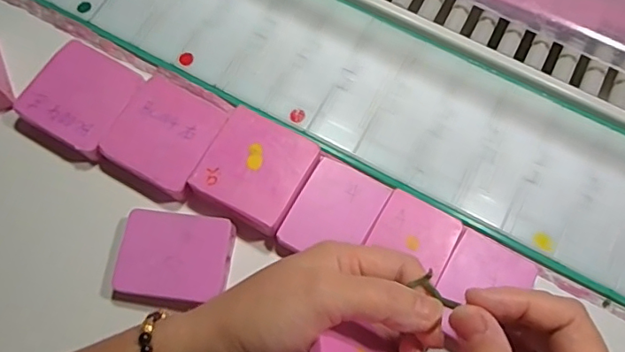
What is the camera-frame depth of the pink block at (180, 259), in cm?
33.3
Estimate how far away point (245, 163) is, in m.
0.34
